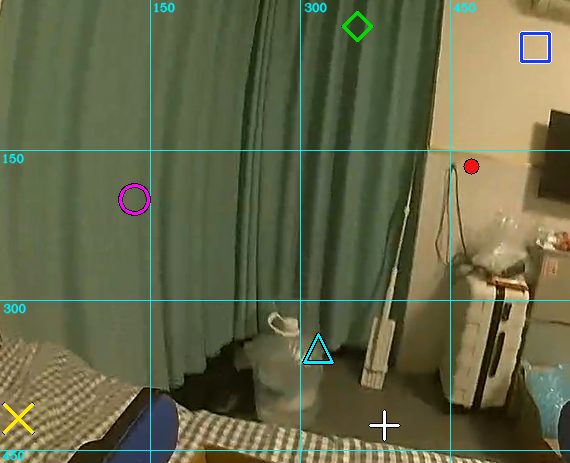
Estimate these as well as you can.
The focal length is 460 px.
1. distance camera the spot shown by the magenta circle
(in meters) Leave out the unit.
1.50
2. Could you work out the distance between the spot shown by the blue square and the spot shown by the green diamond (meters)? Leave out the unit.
0.89
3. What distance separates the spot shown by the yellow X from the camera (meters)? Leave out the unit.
0.60
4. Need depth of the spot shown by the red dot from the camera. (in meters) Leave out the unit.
2.06
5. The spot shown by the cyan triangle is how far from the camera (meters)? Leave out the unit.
1.81
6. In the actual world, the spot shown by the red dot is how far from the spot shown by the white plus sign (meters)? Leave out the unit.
1.26
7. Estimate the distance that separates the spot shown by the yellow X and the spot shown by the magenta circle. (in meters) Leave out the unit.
0.98
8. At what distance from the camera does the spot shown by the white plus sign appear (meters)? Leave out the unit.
1.81
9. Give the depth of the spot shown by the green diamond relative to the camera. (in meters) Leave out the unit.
2.15
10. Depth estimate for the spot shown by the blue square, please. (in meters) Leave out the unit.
1.88
